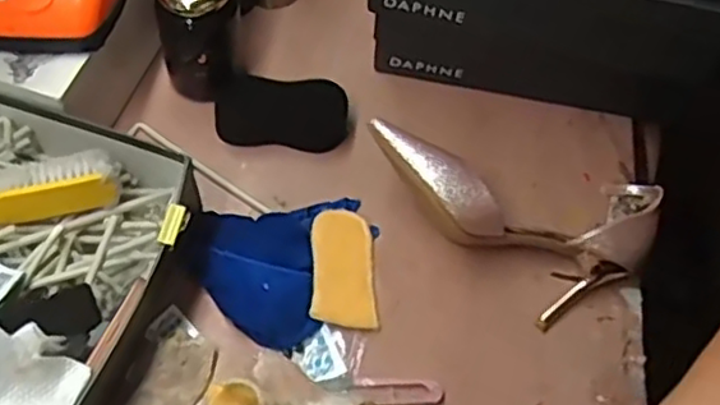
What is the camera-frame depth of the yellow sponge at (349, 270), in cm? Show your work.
Edge pixels: (343, 209), (343, 327)
Real span parallel to the image plane ~ 10.2 cm
Span in pixels = 327 - 209 = 118 px
Focal length ~ 770 px
Distance from the camera = focal length * real span / span in pixels = 770 * 10.2 / 118 = 66.6 cm
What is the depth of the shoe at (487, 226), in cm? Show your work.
Edge pixels: (369, 127), (663, 199)
Real span parallel to the image plane ~ 25.1 cm
Span in pixels = sqrt((663 - 369)**2 + (199 - 127)**2) = 303 px
Distance from the camera = focal length * real span / span in pixels = 770 * 25.1 / 303 = 63.8 cm
